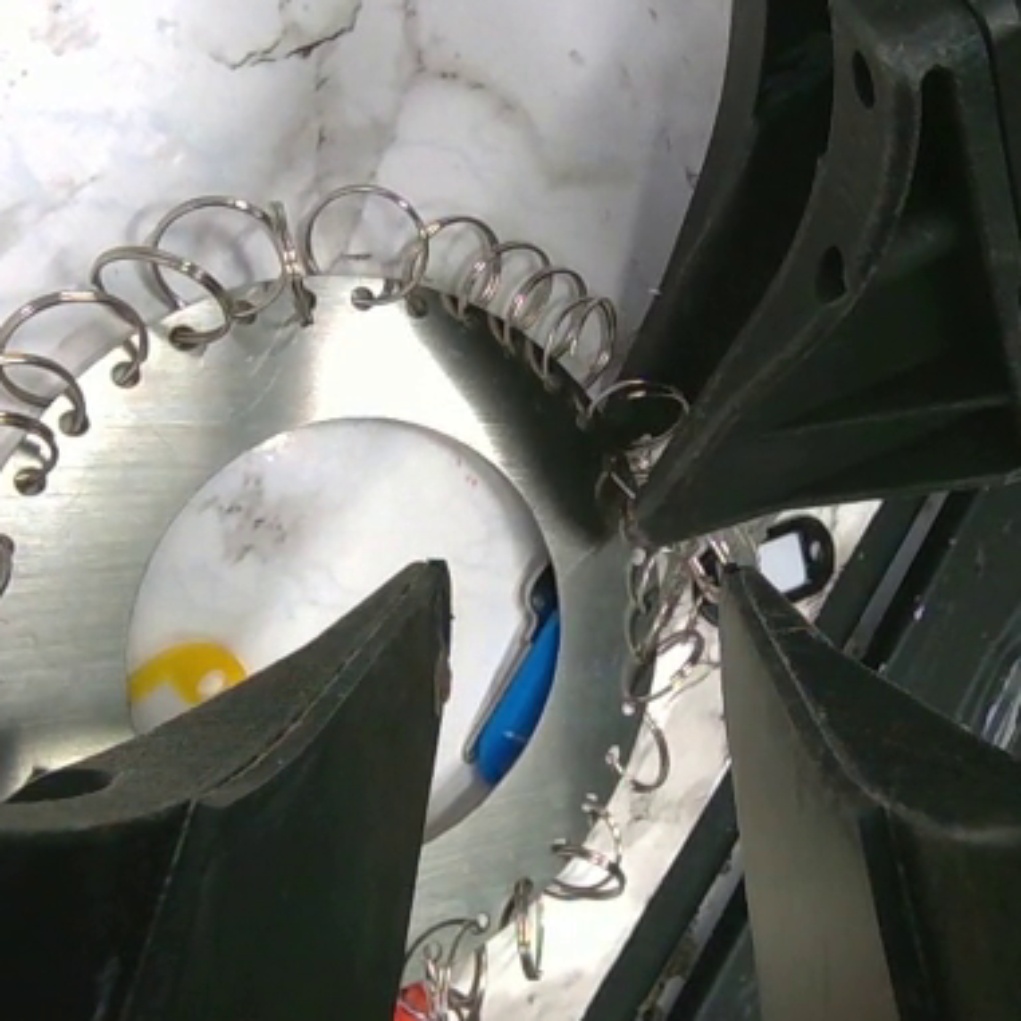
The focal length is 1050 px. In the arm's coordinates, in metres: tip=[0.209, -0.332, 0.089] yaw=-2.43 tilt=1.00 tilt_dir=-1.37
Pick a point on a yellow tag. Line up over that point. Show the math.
Yellow tag: at (199, 671)
Spot straight below the gripper: (367, 539)
Gap right in the image ≈ -0.033 m
Gap up in the image ≈ -0.022 m
Image right, in the arm's axes = (cos(yaw), sin(yaw)) = (cos(-2.43), sin(-2.43)) = (-0.757, -0.653)
Image up, in the arm's axes = (-sin(yaw), cos(yaw)) = (0.653, -0.757)
Move = gap right × image right + gap up × image up = -0.033 × (-0.757, -0.653) + (-0.022) × (0.653, -0.757) = (0.011, 0.038) m
New position = tip + move = (0.209, -0.332) + (0.011, 0.038) = (0.220, -0.294) m
Length of the move = √(0.011² + 0.038²) = 0.040 m
Lined up before the move (within 0.02 m)? 0.040 ≥ 0.02, so no
